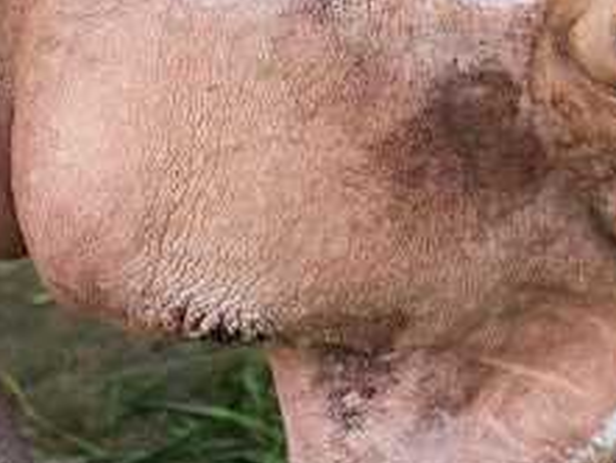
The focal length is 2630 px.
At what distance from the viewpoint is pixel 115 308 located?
3006 mm

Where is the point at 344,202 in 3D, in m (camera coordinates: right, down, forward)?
(0.04, -0.03, 2.79)

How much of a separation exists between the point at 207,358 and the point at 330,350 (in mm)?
1434

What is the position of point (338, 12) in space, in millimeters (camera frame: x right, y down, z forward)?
(31, -224, 2700)

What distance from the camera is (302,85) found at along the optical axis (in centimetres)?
275

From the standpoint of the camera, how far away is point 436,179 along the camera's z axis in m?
2.74

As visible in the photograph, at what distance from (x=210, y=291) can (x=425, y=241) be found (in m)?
0.27

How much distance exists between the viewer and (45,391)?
4.42 metres

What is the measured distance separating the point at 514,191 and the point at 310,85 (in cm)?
24

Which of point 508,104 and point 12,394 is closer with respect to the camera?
point 508,104

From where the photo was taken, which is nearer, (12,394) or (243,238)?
(243,238)

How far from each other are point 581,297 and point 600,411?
136 mm

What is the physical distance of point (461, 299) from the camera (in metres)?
2.83

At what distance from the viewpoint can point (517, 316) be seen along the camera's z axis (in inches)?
112

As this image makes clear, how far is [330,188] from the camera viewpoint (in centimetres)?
279

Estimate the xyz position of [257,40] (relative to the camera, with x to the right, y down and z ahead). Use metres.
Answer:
(-0.05, -0.20, 2.76)

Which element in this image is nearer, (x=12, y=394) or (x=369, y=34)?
(x=369, y=34)

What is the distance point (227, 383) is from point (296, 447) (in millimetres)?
1235

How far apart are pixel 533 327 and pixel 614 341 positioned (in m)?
0.09

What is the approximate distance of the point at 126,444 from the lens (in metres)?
4.25

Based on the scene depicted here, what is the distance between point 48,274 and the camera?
9.98ft
